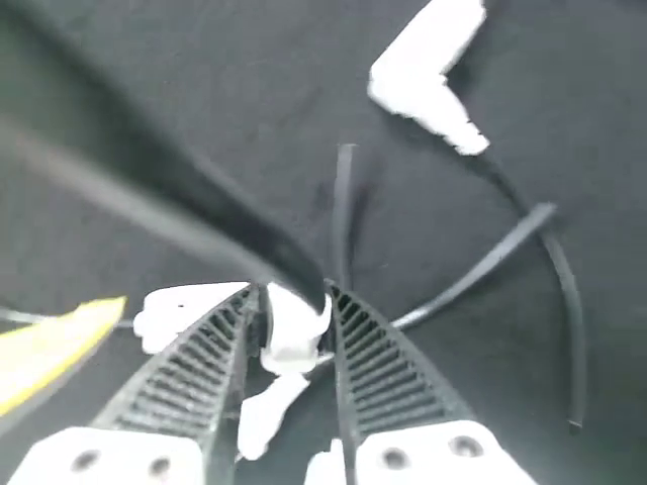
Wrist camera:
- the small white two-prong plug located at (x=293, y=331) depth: 117 millimeters
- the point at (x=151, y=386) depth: 89 millimeters
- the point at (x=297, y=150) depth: 233 millimeters
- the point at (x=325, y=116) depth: 234 millimeters
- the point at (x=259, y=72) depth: 246 millimeters
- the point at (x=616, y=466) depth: 180 millimeters
